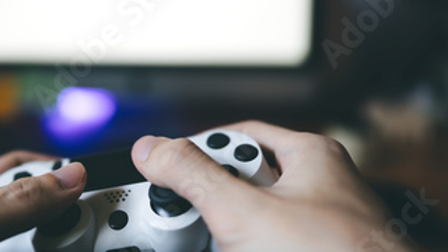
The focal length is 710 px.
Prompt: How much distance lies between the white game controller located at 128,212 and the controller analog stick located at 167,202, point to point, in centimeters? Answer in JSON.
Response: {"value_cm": 2.4}

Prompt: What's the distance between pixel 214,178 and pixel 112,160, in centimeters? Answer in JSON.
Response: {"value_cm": 7.6}

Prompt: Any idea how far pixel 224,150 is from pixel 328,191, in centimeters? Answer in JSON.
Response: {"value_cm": 5.9}

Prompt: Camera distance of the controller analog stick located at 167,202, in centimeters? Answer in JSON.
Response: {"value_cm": 34.8}

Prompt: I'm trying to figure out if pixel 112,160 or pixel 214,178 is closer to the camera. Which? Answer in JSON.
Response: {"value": "pixel 214,178"}

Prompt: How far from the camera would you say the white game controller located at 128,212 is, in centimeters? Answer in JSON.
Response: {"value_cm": 35.9}

